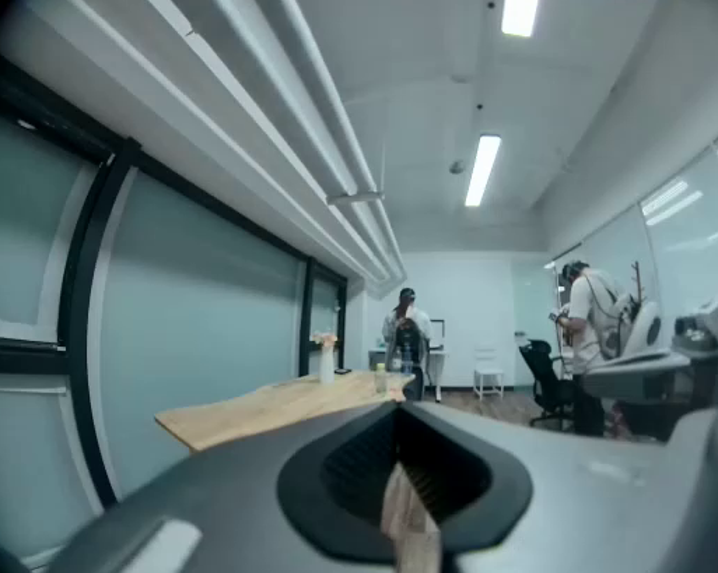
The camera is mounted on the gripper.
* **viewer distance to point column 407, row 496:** 1.02 metres
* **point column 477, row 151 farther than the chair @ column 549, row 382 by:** 0.31 metres
